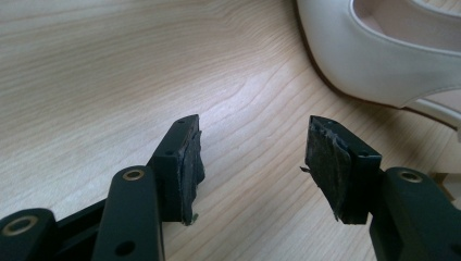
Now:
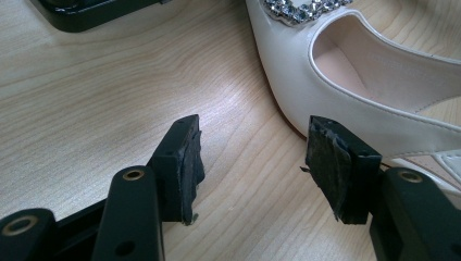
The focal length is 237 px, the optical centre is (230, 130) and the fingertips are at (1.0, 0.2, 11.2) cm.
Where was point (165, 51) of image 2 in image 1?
[214, 1]
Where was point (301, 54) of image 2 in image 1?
[341, 7]
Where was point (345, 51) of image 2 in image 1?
[379, 19]
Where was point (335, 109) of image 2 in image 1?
[370, 54]
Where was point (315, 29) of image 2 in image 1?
out of view
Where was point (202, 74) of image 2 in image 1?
[246, 25]
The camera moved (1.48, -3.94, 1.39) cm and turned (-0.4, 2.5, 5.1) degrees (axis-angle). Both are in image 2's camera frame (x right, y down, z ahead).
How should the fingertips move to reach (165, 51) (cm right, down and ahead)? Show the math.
Same point in image 1: (214, 1)
Lens distortion: small
Corrected for the turn = (214, 1) rotated by (0.4, -2.5, -5.1) degrees = (192, 1)
Parallax in y = 1 - 51 = -50 px
Pixels from centre = 1 - 130 = -129 px
Depth = (focal length · move down - pixels from centre · move ahead) / parallax = (237 · (-3.94) - (-129) · 1.39) / (-50) = (-933.78 - (-179.31)) / (-50) = -754.47 / (-50) = 15.1 cm
Right of the camera = (x - centre x) · depth / focal length = (165 - 230) · 15.1 / 237 = -4.1 cm
Down from the camera = (y - centre y) · depth / focal length = (51 - 130) · 15.1 / 237 = -5.0 cm
From the fingertips = (right, down, depth) - fingertips = (-4.1, -5.0, 15.1) - (1.0, 0.2, 11.2) = (-5.1, -5.2, 3.9) cm
Would closing now pinch that exact spot? no
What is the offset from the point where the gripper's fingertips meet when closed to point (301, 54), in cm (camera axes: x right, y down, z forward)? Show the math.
Same point in image 1: (341, 7)
Lens distortion: small
Corrected for the turn = (341, 7) rotated by (0.4, -2.5, -5.1) degrees = (318, -2)
Parallax in y = -2 - 54 = -56 px
Pixels from centre = -2 - 130 = -132 px
Depth = (focal length · move down - pixels from centre · move ahead) / parallax = (237 · (-3.94) - (-132) · 1.39) / (-56) = (-933.78 - (-183.48)) / (-56) = -750.3 / (-56) = 13.4 cm
Right of the camera = (x - centre x) · depth / focal length = (301 - 230) · 13.4 / 237 = 4.0 cm
Down from the camera = (y - centre y) · depth / focal length = (54 - 130) · 13.4 / 237 = -4.3 cm
From the fingertips = (right, down, depth) - fingertips = (4.0, -4.3, 13.4) - (1.0, 0.2, 11.2) = (3.0, -4.5, 2.2) cm
Would closing now pinch that exact spot? no
